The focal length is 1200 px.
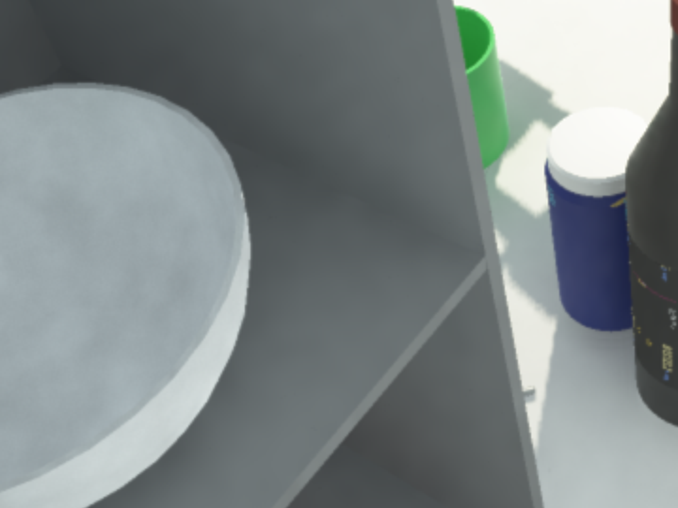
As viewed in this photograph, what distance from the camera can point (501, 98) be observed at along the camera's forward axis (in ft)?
2.906

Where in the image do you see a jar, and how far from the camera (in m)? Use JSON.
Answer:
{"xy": [592, 213], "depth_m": 0.696}

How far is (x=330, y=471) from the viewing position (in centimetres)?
75.4

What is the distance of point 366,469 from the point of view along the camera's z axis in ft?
2.459

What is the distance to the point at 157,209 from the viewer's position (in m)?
0.495

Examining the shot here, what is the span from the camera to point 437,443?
657 millimetres

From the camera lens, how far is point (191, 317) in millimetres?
477
